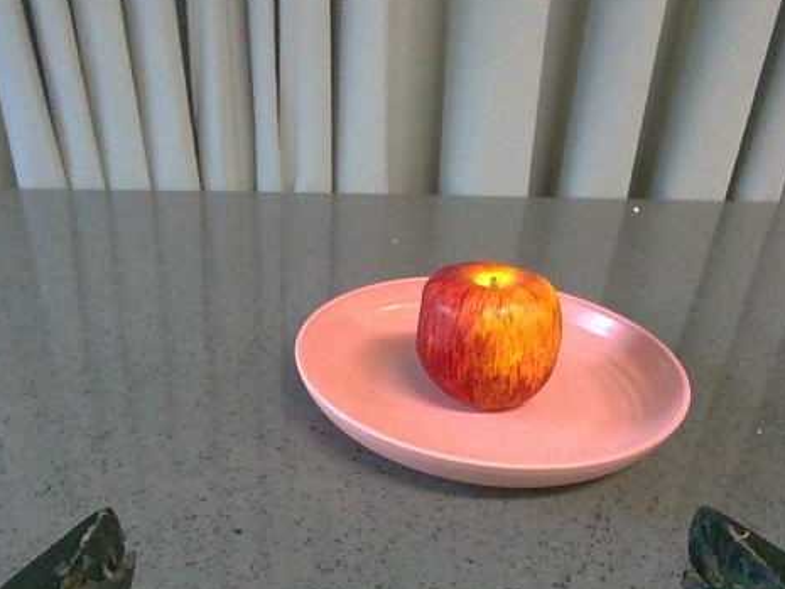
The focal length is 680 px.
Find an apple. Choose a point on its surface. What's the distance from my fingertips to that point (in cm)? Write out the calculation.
Where the fingertips would meet: at (393, 517), depth ≈ 10.2 cm
Apple: at (487, 333), depth ≈ 29.2 cm
Ahead = object depth - fingertip depth = 29.2 - 10.2 = 19.0 cm
Right of the fingertips ≈ 5.7 cm
Down from the fingertips ≈ -4.0 cm
Distance = √(ahead² + right² + down²) = √(19.0² + 5.7² + (-4.0)²) = 20.2 cm
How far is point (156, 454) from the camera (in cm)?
30.5
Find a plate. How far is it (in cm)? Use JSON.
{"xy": [606, 416], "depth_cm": 32.9}
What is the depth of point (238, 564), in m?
0.246
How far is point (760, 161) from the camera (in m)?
0.709
